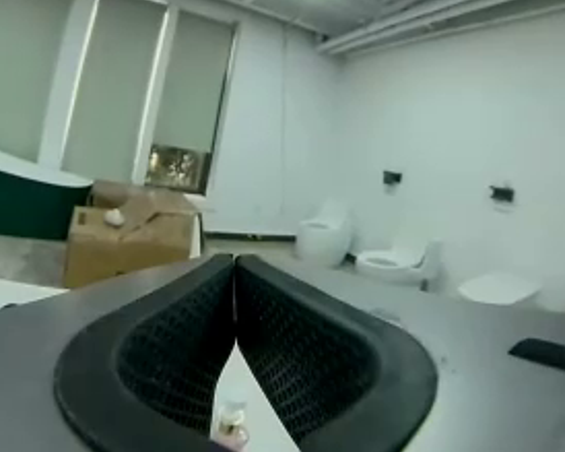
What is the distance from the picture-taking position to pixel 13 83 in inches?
81.18

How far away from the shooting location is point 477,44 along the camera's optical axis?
228.2cm

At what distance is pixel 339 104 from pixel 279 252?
6.421ft

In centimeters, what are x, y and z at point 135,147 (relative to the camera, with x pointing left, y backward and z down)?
(149.1, -287.9, -72.7)

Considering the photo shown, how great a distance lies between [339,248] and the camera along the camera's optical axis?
3.330m

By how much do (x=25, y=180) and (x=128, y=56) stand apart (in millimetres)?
1605

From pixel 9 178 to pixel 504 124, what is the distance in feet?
12.530

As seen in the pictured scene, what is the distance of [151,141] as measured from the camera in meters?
2.894

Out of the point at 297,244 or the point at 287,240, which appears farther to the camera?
the point at 287,240

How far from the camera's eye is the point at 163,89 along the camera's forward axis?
2.824 m

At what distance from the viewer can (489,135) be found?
2333 millimetres

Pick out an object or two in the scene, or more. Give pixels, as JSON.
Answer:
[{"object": "bottle", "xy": [231, 424]}]

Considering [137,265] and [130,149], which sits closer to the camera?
[137,265]

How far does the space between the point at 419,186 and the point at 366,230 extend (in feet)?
2.556

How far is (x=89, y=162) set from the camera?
2.706 meters

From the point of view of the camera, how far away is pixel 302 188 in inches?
152.63

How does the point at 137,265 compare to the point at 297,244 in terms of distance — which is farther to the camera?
the point at 297,244

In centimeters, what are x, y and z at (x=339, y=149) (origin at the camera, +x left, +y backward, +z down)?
(-71.2, -380.0, -90.2)
